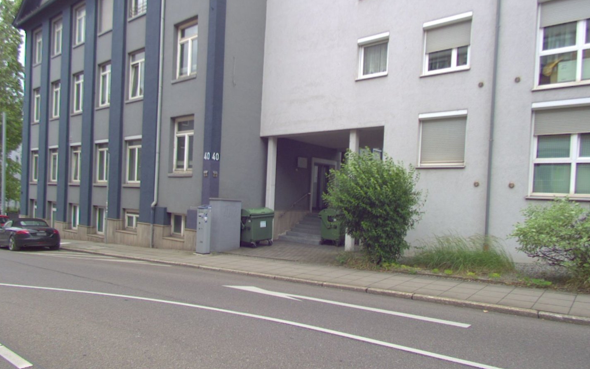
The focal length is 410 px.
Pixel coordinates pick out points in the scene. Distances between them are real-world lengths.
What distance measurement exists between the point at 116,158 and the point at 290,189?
835 centimetres

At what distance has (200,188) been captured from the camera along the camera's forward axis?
50.6 ft

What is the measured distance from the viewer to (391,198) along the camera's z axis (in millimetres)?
10522

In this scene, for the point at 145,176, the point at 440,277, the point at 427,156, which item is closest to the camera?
the point at 440,277

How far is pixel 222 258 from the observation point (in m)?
13.5

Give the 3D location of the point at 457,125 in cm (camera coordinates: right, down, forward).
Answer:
(472, -167, 1241)

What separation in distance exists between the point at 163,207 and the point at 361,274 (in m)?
9.74

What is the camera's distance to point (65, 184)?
74.2 feet

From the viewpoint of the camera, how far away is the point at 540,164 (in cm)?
1161

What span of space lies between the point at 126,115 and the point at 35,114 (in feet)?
39.4

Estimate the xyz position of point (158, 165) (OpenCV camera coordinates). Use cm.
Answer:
(-577, -76, 1707)

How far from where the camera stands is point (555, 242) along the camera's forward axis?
8367 millimetres

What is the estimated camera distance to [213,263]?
40.4 feet

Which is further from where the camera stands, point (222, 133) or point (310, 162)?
point (310, 162)

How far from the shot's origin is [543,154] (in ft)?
36.6

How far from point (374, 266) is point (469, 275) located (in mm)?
2285

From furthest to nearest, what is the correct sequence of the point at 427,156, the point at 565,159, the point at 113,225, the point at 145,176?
1. the point at 113,225
2. the point at 145,176
3. the point at 427,156
4. the point at 565,159

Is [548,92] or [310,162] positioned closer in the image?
[548,92]

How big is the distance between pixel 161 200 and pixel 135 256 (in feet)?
9.87

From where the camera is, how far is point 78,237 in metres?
21.2

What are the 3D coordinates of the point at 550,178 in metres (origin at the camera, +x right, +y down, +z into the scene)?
(6.57, -0.12, 11.02)

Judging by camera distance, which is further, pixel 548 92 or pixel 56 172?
pixel 56 172

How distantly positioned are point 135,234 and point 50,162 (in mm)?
10984
